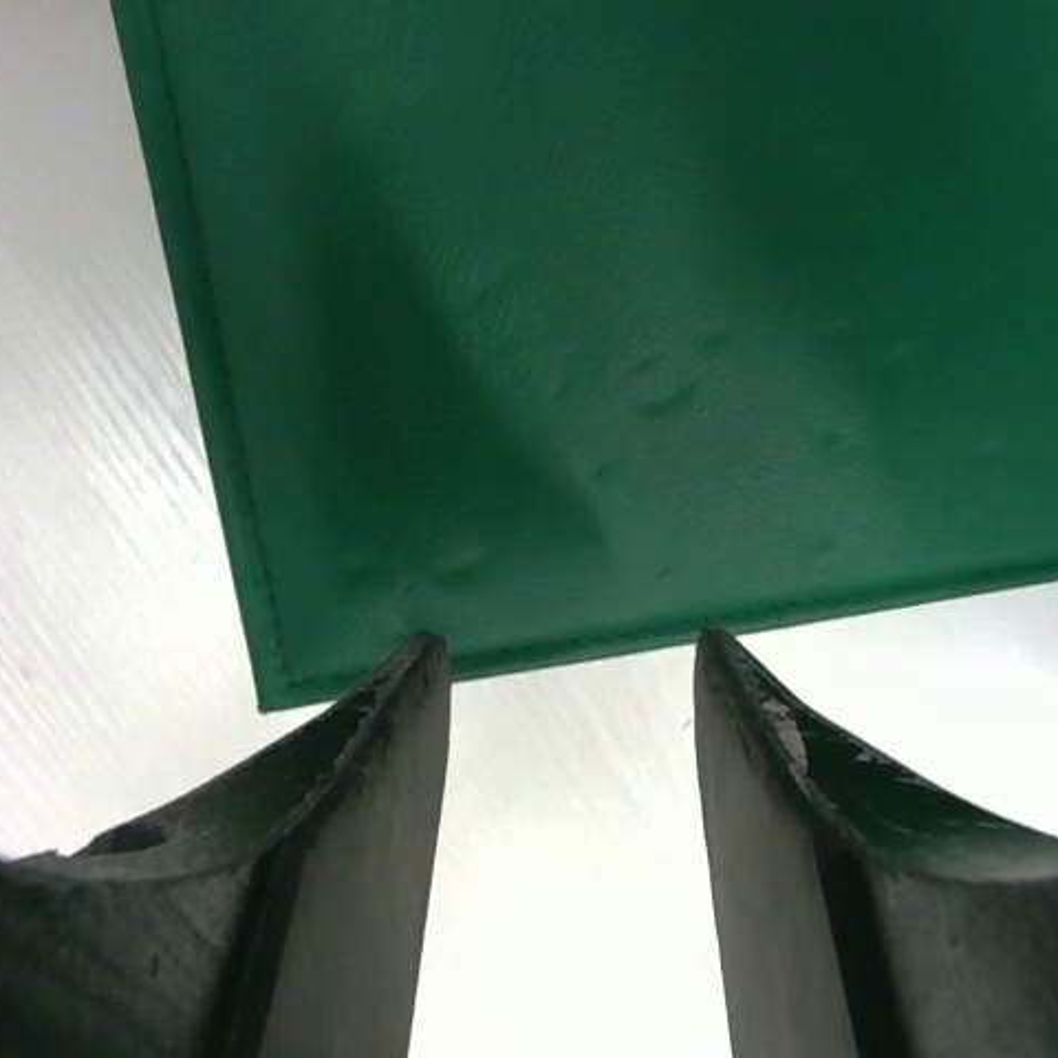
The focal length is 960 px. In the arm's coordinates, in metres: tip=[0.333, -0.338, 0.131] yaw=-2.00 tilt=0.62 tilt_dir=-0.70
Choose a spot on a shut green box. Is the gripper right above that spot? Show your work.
Shut green box: at (737, 289)
Going straight down, the gripper lands at: (543, 595)
Offset right in the image ≈ 0.035 m
Offset up in the image ≈ 0.053 m
Image right, in the arm's axes = (cos(yaw), sin(yaw)) = (cos(-2.00), sin(-2.00)) = (-0.416, -0.909)
Image up, in the arm's axes = (-sin(yaw), cos(yaw)) = (0.909, -0.416)
Move = offset right · image right + offset up · image up = 0.035 · (-0.416, -0.909) + 0.053 · (0.909, -0.416) = (0.034, -0.054) m
Goal = tip + move = (0.333, -0.338) + (0.034, -0.054) = (0.367, -0.392) m
Length of the move = √(0.034² + (-0.054)²) = 0.064 m
Lined up (within 0.02 m)? 0.064 ≥ 0.02, so no
